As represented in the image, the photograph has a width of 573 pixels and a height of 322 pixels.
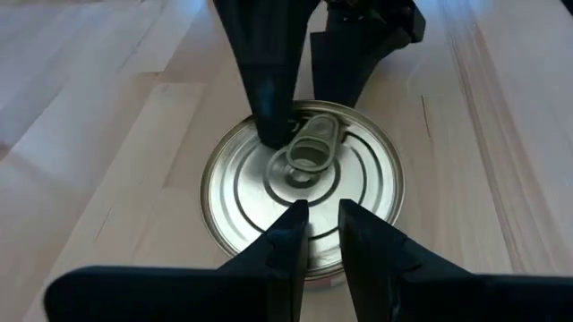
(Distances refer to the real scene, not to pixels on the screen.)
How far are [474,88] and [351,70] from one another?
7.7cm

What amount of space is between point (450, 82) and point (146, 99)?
0.653 ft

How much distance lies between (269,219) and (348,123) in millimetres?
52

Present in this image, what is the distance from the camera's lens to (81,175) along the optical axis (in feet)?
0.56

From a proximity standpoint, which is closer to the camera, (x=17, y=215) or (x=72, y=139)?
(x=17, y=215)

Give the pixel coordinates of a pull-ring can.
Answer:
(303, 192)

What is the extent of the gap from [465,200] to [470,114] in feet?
0.18

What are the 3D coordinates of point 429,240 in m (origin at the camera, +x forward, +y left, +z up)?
(0.130, -0.063, -0.035)

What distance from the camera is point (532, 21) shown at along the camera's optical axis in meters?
0.20

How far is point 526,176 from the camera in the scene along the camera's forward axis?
13.9cm

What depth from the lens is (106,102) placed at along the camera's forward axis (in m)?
0.20

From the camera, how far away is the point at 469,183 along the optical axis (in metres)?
0.14

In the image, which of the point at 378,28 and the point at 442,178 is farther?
the point at 378,28

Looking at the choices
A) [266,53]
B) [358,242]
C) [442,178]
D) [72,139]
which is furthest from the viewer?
[72,139]

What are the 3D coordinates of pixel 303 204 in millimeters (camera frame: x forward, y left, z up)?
(99, -5, -14)

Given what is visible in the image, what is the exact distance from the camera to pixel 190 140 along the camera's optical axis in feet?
0.57

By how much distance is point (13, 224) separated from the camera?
0.16 meters

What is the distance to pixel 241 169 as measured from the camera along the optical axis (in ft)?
0.41
